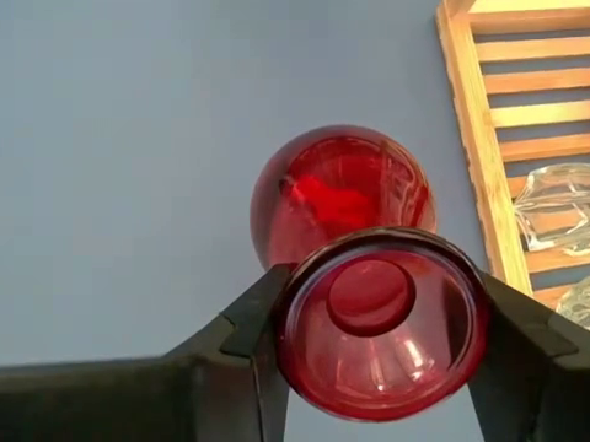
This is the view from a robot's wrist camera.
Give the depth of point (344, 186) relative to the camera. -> 11.6 cm.
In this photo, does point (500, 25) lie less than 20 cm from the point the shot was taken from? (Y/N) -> N
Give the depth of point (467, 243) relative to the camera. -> It's roughly 26.9 cm from the lens.
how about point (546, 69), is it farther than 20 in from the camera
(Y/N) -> N
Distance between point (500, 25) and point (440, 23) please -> I get 4.5 cm.
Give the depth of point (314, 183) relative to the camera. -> Depth: 12.1 cm.
